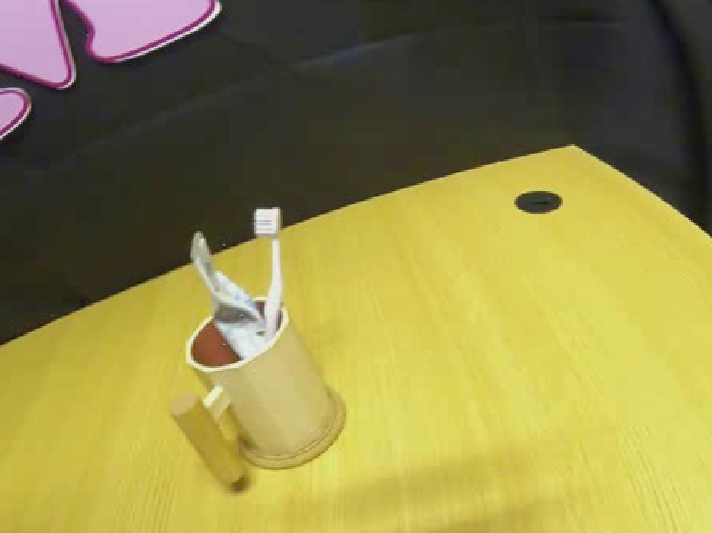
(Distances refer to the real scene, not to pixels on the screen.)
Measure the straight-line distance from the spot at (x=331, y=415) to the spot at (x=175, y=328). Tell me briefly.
About 28.3 cm, straight-line.

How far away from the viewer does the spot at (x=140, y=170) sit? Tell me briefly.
59.3 cm or so.

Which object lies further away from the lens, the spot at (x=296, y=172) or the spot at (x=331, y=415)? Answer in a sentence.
The spot at (x=296, y=172) is more distant.

